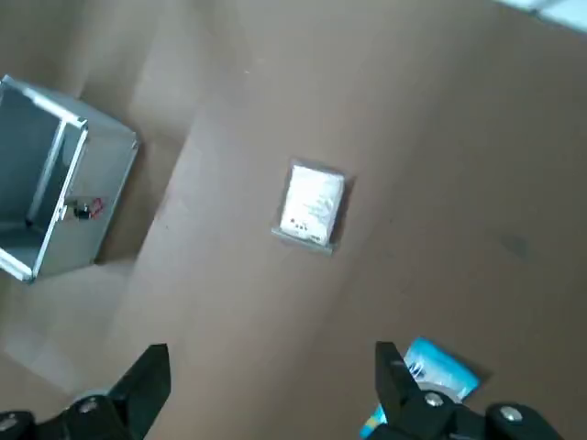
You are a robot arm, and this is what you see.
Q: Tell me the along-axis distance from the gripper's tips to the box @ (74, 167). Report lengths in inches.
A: Estimated 12.7 in.
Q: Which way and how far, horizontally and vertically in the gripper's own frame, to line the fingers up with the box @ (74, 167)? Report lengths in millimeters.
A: It's 284 mm left and 90 mm up in the gripper's frame.
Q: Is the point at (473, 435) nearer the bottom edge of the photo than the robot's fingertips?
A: Yes.
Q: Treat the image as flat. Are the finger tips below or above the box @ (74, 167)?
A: In the image, the finger tips are below the box @ (74, 167).
